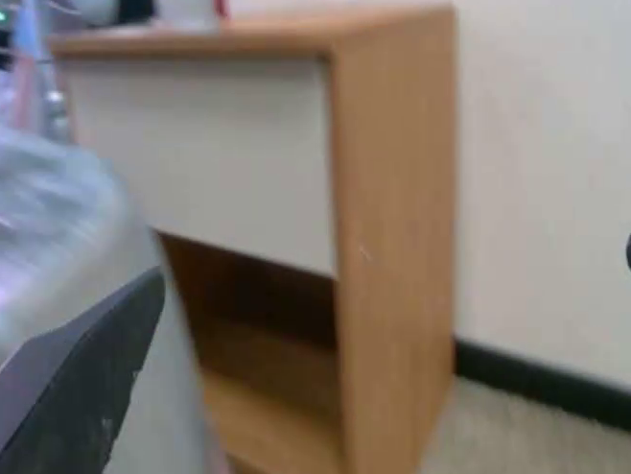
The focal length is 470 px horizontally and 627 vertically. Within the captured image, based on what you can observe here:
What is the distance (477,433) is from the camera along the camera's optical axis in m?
0.67

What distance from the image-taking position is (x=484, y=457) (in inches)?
25.16

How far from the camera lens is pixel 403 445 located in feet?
1.96

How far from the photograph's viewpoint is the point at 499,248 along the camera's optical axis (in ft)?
2.38

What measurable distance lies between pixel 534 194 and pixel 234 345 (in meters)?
0.50

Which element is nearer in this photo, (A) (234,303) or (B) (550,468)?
(B) (550,468)

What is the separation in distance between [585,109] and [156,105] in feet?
1.79

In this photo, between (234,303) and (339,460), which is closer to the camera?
(339,460)

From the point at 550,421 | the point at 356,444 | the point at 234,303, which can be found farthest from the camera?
the point at 234,303

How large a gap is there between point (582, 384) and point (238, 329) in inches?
21.50

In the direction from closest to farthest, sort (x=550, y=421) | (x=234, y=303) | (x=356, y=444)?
(x=356, y=444) → (x=550, y=421) → (x=234, y=303)

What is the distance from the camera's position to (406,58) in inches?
20.36

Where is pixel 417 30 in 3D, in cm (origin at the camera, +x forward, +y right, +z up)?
(53.8, 12.2, 18.6)

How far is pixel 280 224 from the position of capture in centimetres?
48.9

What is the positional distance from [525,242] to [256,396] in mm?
440

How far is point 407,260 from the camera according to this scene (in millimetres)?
577

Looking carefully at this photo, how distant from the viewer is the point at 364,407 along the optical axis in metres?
0.51

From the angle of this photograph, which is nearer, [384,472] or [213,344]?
[384,472]

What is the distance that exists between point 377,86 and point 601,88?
1.115 feet

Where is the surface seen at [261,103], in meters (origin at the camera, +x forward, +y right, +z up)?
(0.443, -0.050, 0.096)

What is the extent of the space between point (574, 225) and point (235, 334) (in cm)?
55.1

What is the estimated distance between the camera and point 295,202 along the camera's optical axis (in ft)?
1.53

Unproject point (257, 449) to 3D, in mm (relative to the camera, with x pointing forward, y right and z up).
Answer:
(613, -71, -200)
